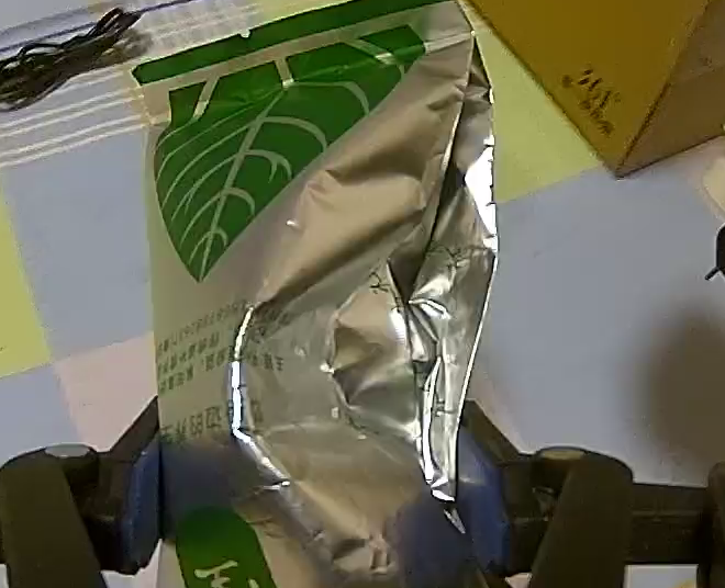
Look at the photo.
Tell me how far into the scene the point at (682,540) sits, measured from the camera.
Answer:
9.2 cm
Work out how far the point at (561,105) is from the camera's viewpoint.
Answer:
37.8 cm
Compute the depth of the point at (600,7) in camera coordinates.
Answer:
32.4 cm
